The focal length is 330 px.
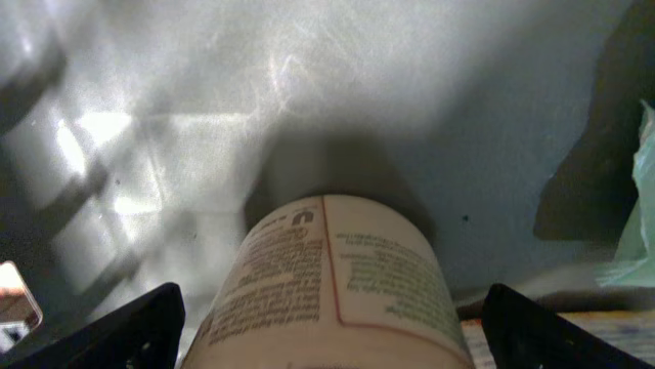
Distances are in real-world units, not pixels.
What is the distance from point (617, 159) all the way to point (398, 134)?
6.3 cm

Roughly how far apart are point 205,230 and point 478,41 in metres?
0.103

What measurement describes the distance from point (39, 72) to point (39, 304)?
7.7 cm

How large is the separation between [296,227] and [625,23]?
9.6 cm

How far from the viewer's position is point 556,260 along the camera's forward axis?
0.110 metres

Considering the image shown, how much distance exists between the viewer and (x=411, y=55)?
87mm

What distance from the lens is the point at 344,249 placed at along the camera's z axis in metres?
0.079

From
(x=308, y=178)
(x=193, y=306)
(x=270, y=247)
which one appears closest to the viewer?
(x=270, y=247)

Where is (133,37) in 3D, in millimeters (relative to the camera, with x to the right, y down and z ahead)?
(-54, -40, 90)

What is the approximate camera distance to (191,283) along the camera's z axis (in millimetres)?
128

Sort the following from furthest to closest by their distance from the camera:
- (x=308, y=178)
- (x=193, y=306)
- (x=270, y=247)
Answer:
(x=193, y=306)
(x=308, y=178)
(x=270, y=247)

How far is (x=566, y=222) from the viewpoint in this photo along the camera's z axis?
4.09 inches

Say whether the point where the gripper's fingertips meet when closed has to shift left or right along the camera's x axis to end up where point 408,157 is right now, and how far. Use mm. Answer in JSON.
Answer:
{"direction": "right", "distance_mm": 25}

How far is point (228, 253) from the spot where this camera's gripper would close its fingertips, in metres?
0.045

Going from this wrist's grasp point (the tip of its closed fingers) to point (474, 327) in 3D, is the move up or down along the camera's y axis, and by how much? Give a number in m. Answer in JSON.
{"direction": "down", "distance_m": 0.019}

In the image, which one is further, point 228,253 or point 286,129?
point 228,253

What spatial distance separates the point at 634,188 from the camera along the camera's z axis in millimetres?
97

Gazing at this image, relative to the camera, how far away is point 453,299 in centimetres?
12.1

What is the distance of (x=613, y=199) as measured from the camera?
9.9 centimetres

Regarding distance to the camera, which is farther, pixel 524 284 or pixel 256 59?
pixel 524 284

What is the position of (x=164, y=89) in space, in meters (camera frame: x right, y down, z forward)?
(-0.048, -0.028, 0.096)

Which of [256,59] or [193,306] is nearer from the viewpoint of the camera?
[256,59]

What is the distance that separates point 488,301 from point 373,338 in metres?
0.051

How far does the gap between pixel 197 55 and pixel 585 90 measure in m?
0.105

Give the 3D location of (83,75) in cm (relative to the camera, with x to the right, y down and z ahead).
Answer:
(-7.1, -3.2, 9.5)

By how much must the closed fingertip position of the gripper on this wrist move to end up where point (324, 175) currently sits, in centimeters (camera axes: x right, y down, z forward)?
(-0.1, -3.7, 0.9)

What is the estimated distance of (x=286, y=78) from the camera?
9.2 cm
